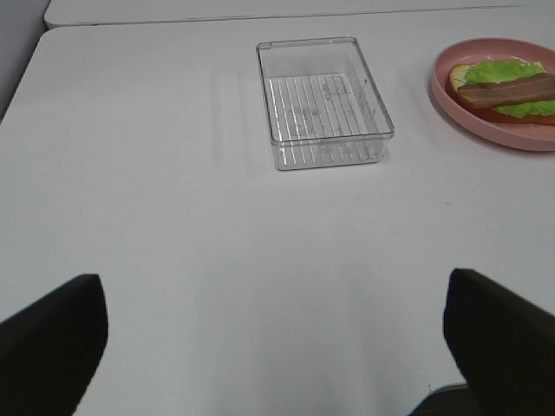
Check if the spot at <49, 61> is closer to camera than the spot at <442, 337>. True or false?
=> False
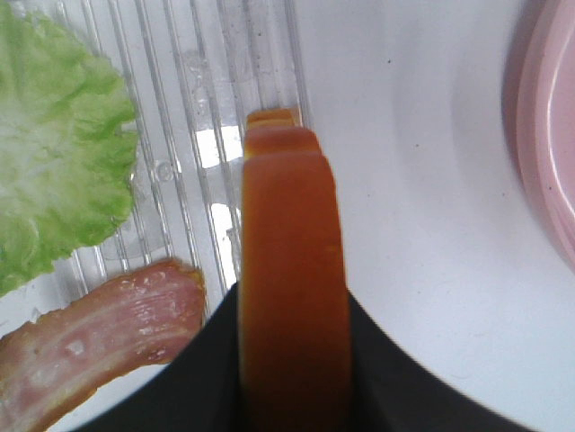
Check if the spot at <23, 152> is closer to camera than the spot at <240, 316>. True or false?
=> False
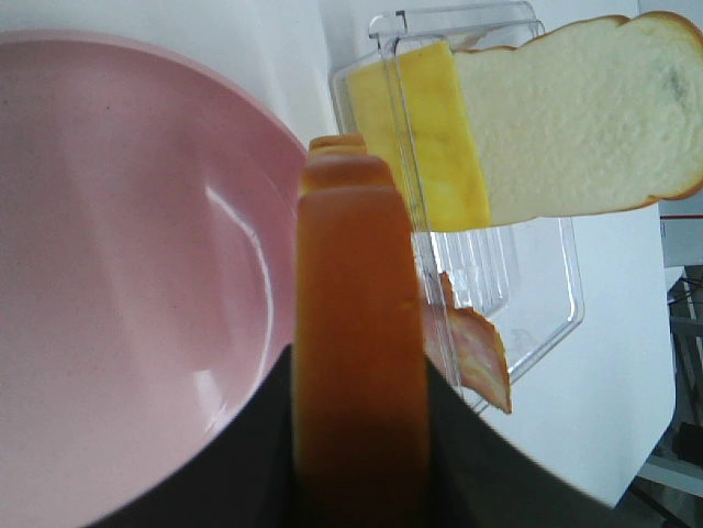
Check if the spot at <327, 232> is closer to camera than the spot at <174, 378>. True or false?
=> True
